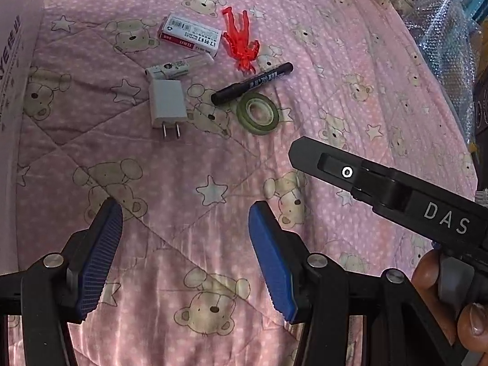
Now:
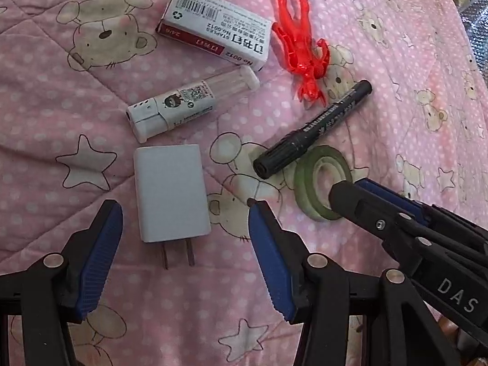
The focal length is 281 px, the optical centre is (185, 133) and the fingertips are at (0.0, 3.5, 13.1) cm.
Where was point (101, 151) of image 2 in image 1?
[133, 86]
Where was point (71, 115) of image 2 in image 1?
[117, 72]
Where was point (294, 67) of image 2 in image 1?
[235, 54]
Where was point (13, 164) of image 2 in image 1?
[86, 92]
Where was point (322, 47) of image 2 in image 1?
[255, 44]
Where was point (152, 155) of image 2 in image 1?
[158, 82]
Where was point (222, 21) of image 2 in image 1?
[193, 31]
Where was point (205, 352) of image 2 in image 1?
[188, 194]
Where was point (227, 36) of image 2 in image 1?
[195, 38]
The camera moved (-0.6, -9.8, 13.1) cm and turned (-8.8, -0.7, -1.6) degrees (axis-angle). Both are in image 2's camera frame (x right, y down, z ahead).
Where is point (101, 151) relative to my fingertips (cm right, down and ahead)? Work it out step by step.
In image 1: (133, 86)
Lens distortion: small
Corrected for the turn = (133, 86) rotated by (8.8, 0.7, 1.6) degrees = (137, 39)
Parallax in y = 39 − 151 = -112 px
Pixels from centre = 39 − 133 = -94 px
Depth = (focal length × move down − pixels from centre × move ahead) / parallax = (281 × (-9.8) − (-94) × 13.1) / (-112) = (-2753.8 − (-1231.4)) / (-112) = -1522.4 / (-112) = 13.6 cm
Right of the camera = (x − centre x) × depth / focal length = (101 − 185) × 13.6 / 281 = -4.1 cm
Down from the camera = (y − centre y) × depth / focal length = (151 − 133) × 13.6 / 281 = 0.9 cm
From the fingertips = (right, down, depth) − fingertips = (-4.1, 0.9, 13.6) − (0.0, 3.5, 13.1) = (-4.1, -2.6, 0.5) cm
Between the fingers? no
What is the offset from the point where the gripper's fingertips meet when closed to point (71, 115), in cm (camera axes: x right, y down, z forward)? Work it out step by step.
In image 1: (117, 72)
Lens distortion: small
Corrected for the turn = (117, 72) rotated by (8.8, 0.7, 1.6) degrees = (120, 23)
Parallax in y = 23 − 115 = -92 px
Pixels from centre = 23 − 133 = -110 px
Depth = (focal length × move down − pixels from centre × move ahead) / parallax = (281 × (-9.8) − (-110) × 13.1) / (-92) = (-2753.8 − (-1441)) / (-92) = -1312.8 / (-92) = 14.3 cm
Right of the camera ≈ -6.1 cm
Down from the camera ≈ -0.9 cm
From the fingertips = (right, down, depth) − fingertips = (-6.1, -0.9, 14.3) − (0.0, 3.5, 13.1) = (-6.1, -4.4, 1.2) cm
Between the fingers? no
